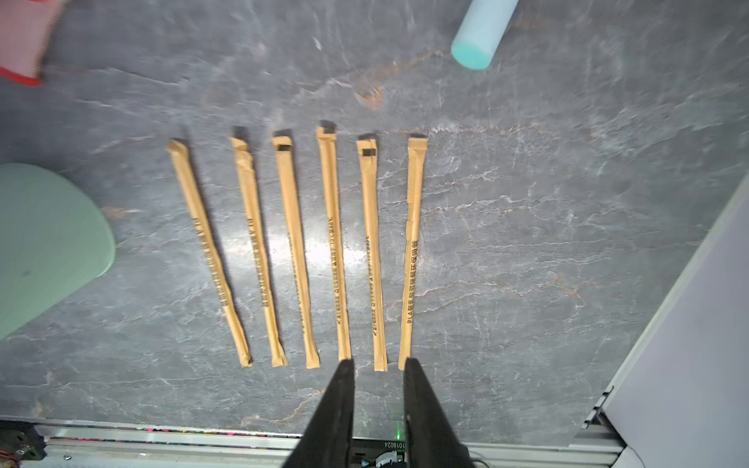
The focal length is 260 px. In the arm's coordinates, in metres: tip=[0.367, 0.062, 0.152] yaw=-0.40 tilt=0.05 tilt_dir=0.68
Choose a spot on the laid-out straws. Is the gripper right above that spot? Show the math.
Laid-out straws: pixel (336, 243)
Going straight down, the gripper lands at: (374, 219)
Offset right in the picture: about -0.034 m
Offset up in the picture: about -0.023 m
Picture right, in the arm's axes = (cos(yaw), sin(yaw)) = (cos(-0.40), sin(-0.40)) = (0.921, -0.389)
Picture up, in the arm's axes = (-sin(yaw), cos(yaw)) = (0.389, 0.921)
Move = offset right * picture right + offset up * picture up = -0.034 * (0.921, -0.389) + (-0.023) * (0.389, 0.921) = (-0.040, -0.008) m
Goal = tip + move = (0.367, 0.062) + (-0.040, -0.008) = (0.327, 0.054) m
Distance to move = sqrt((-0.040)^2 + (-0.008)^2) = 0.041 m
Lined up (within 0.02 m)? 0.041 >= 0.02, so no
